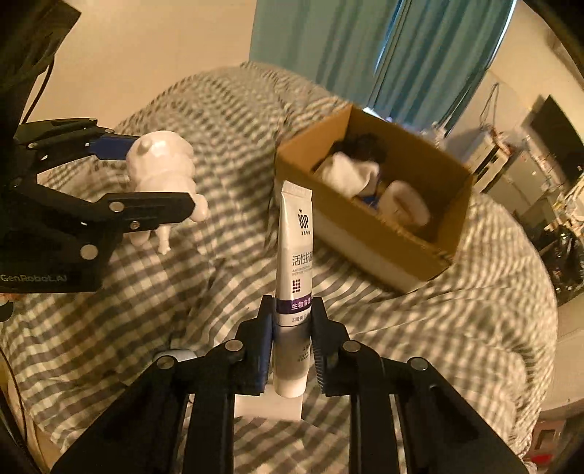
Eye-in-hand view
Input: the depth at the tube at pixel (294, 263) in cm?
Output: about 9.5 centimeters
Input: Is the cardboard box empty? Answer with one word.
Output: No
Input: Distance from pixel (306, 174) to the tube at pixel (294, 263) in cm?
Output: about 14.9 centimeters
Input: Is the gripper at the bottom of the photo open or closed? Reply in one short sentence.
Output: The gripper is closed around an object.
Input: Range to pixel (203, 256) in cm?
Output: about 25.0 centimeters
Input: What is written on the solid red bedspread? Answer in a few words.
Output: It's grey and white checked, without writing.
